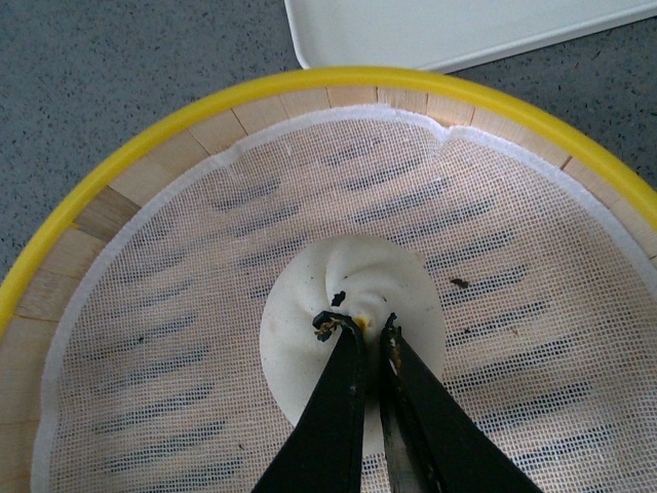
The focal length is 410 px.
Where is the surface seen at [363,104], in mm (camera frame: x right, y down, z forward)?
(13, -53, 145)

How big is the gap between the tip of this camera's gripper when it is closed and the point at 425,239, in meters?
0.061

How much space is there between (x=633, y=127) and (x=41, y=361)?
255 mm

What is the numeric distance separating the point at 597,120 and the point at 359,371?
0.580ft

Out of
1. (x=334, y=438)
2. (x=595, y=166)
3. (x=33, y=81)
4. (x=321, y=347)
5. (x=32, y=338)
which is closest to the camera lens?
(x=334, y=438)

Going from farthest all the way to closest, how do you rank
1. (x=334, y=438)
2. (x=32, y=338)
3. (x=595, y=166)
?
1. (x=32, y=338)
2. (x=595, y=166)
3. (x=334, y=438)

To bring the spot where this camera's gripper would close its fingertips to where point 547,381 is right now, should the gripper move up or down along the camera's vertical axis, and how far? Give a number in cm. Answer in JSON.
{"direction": "down", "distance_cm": 2.0}

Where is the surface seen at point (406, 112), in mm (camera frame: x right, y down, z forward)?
(27, -49, 143)

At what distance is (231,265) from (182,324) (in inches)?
1.13

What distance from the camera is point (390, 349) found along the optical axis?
83 millimetres

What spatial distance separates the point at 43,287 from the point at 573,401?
0.585 feet

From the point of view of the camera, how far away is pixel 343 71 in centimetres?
13.7

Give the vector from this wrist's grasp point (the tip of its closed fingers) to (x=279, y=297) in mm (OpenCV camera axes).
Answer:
(-21, -10, 4)

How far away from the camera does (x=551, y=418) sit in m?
0.126

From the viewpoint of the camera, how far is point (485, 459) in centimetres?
6.0

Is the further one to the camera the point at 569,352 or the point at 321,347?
the point at 569,352

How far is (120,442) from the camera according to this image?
0.473 feet

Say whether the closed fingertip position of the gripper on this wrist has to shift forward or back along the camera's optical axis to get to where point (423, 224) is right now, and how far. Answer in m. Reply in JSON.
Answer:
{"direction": "forward", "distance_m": 0.050}

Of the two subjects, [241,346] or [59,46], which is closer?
[241,346]

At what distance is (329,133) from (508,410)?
0.375 feet

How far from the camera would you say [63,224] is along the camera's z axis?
138mm

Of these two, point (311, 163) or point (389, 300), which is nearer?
point (389, 300)

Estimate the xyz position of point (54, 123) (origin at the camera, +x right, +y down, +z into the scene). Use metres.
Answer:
(-0.161, -0.076, 0.240)

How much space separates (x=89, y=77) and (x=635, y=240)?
286mm

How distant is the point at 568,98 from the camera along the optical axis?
0.619ft

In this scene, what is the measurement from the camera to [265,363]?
0.103 meters

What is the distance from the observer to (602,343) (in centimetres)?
12.8
